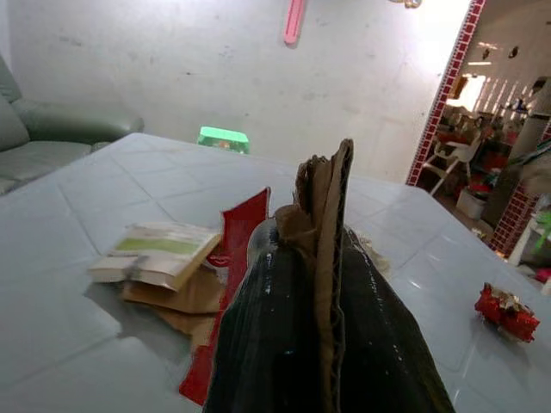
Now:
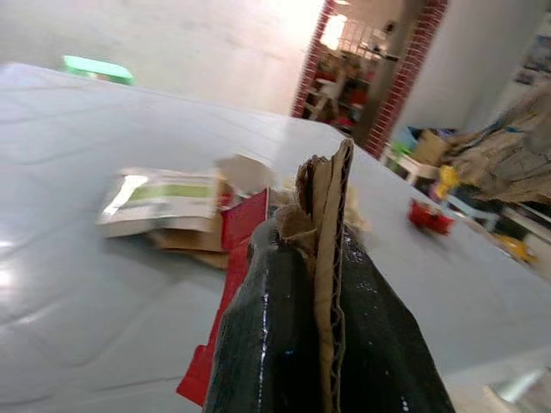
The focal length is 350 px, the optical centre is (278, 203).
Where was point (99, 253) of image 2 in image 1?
[74, 296]
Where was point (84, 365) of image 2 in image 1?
out of view
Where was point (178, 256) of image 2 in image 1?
[144, 311]
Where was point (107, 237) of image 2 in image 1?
[92, 282]
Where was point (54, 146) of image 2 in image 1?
[115, 198]
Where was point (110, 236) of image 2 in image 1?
[94, 281]
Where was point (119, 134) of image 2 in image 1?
[180, 190]
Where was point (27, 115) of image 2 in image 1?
[114, 172]
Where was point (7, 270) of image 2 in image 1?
out of view
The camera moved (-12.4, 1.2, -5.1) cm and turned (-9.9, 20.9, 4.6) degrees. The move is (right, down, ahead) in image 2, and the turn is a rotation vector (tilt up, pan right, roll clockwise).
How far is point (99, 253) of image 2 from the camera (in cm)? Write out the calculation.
Same point in image 1: (74, 296)
Lens distortion: small
Without the rotation = (74, 296) rotated by (9.9, -20.9, -4.6) degrees = (-130, 281)
Disparity in x = -130 − 99 = -229 px
Pixels from centre = -130 − 278 = -408 px
Depth = (focal length × move right − pixels from centre × move ahead) / disparity = (350 × (-12.4) − (-408) × (-5.1)) / (-229) = (-4340 − 2080.8) / (-229) = -6420.8 / (-229) = 28.0 cm
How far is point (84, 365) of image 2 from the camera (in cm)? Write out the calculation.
Same point in image 1: out of view, so can't triangulate
Depth ≈ 19.7 cm
